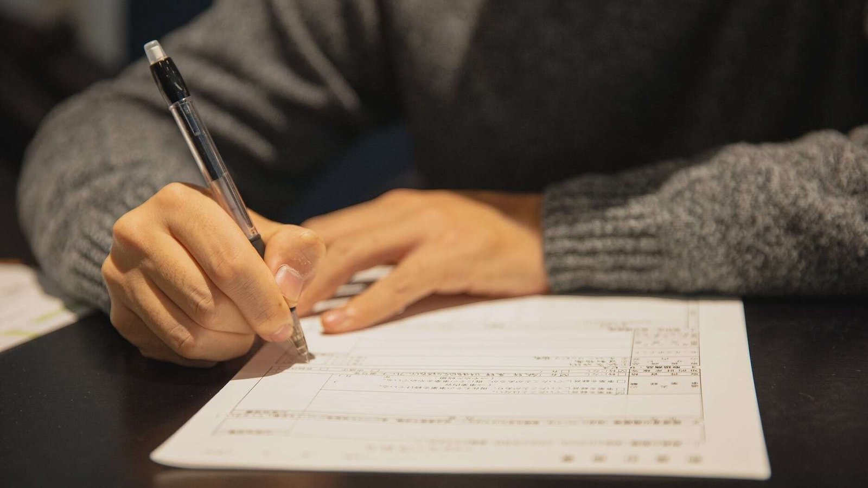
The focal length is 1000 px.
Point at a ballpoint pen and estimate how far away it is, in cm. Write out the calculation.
Pixel: (210, 158)
Edge pixels: (150, 43), (309, 359)
Size in the image = sqrt((309 - 150)**2 + (359 - 43)**2) = 354 px
Actual size ~ 13.5 cm
Distance = focal length * actual size / size in the image = 1000 * 13.5 / 354 = 38.1 cm
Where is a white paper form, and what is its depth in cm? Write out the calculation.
Pixel: (498, 396)
Edge pixels: (151, 457), (750, 379)
Size in the image = sqrt((750 - 151)**2 + (457 - 379)**2) = 604 px
Actual size ~ 21.5 cm
Distance = focal length * actual size / size in the image = 1000 * 21.5 / 604 = 35.6 cm
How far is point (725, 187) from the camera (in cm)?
44.0
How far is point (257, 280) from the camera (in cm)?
37.8
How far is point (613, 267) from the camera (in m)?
0.451
